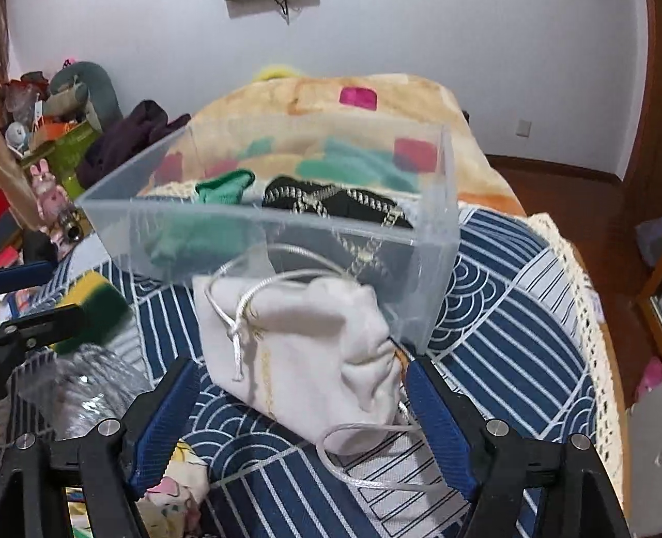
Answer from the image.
Give the depth of pixel (496, 117) relative to the camera. -> 1357 mm
Need to know if pixel (201, 218) is further from the camera than pixel (359, 467). -> Yes
Which has the lower depth value, pixel (356, 502) or pixel (170, 530)? -> Pixel (170, 530)
Find the depth of pixel (163, 320). -> 191 mm
Is pixel (346, 285) more distant from the camera than 62 mm? -> Yes
How far is pixel (346, 285) located from pixel (163, 320)? -> 136 mm
How far are pixel (201, 218) and pixel (356, 502) from each other? -> 153 mm
